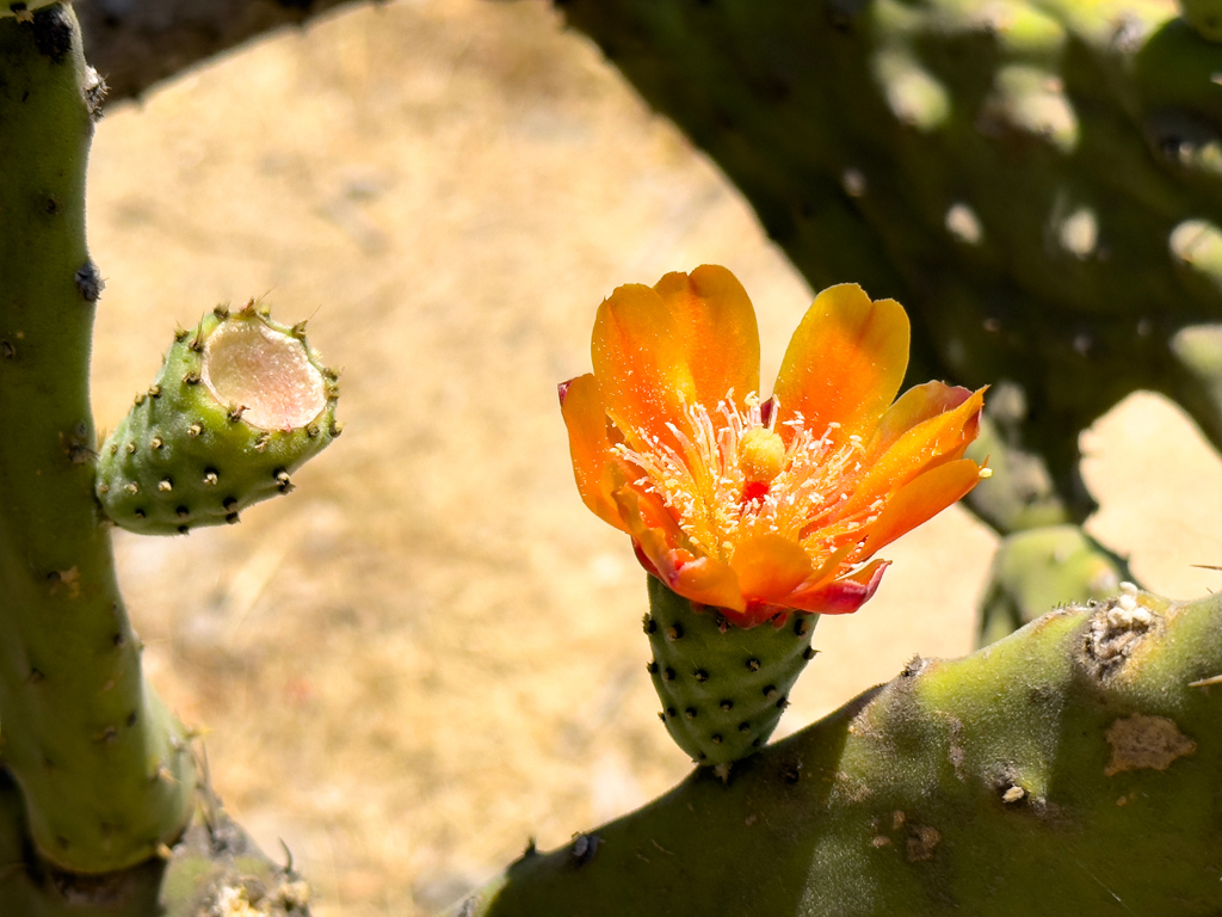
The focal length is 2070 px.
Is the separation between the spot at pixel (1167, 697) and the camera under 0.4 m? Yes
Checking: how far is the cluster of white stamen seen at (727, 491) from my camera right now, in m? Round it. 0.32 m from the camera.
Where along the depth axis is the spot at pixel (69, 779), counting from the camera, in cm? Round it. 39 cm.
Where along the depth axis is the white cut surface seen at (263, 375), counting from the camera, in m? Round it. Approximately 0.33 m.
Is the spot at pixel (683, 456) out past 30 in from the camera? No
